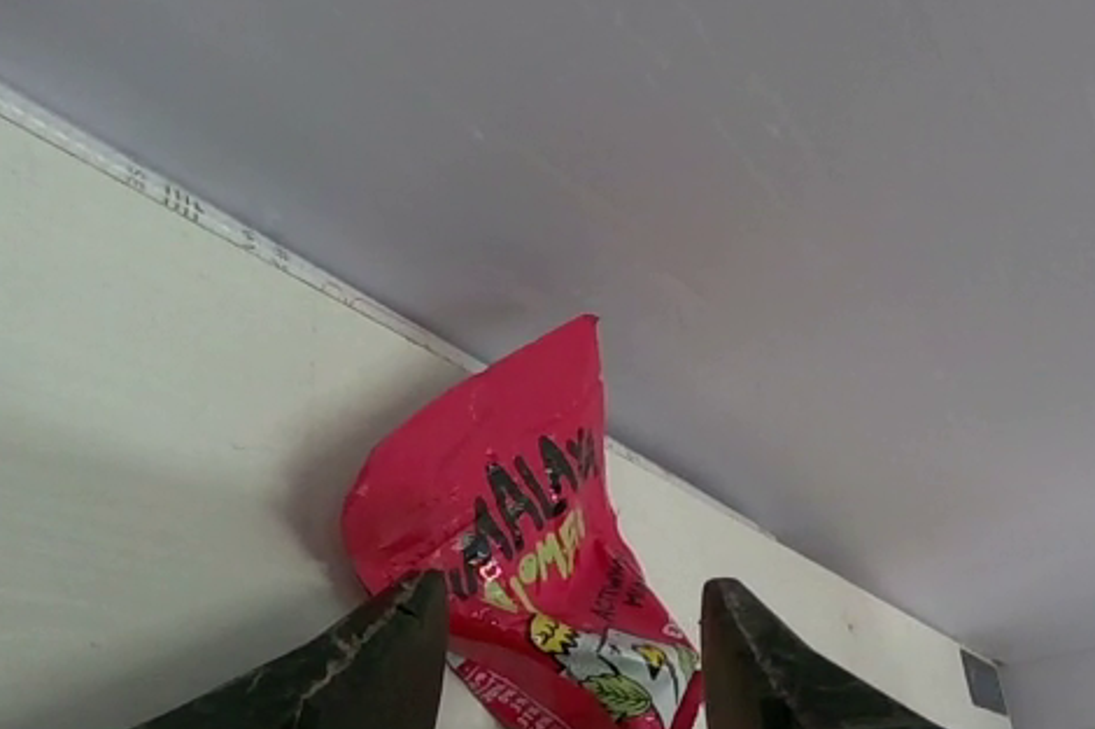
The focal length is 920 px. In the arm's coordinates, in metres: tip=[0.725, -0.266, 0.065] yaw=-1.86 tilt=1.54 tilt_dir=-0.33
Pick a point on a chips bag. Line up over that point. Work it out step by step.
Chips bag: pixel (485, 490)
Spot straight below the gripper: (416, 646)
Gap right in the image: about 0.000 m
Gap up in the image: about 0.029 m
Image right, in the arm's axes = (cos(yaw), sin(yaw)) = (cos(-1.86), sin(-1.86)) = (-0.285, -0.958)
Image up, in the arm's axes = (-sin(yaw), cos(yaw)) = (0.958, -0.285)
Move = gap right * image right + gap up * image up = 0.000 * (-0.285, -0.958) + 0.029 * (0.958, -0.285) = (0.028, -0.008) m
New position = tip + move = (0.725, -0.266) + (0.028, -0.008) = (0.753, -0.274) m
Length of the move = sqrt(0.028^2 + (-0.008)^2) = 0.029 m
Lined up before moving (within 0.02 m)? 0.029 >= 0.02, so no
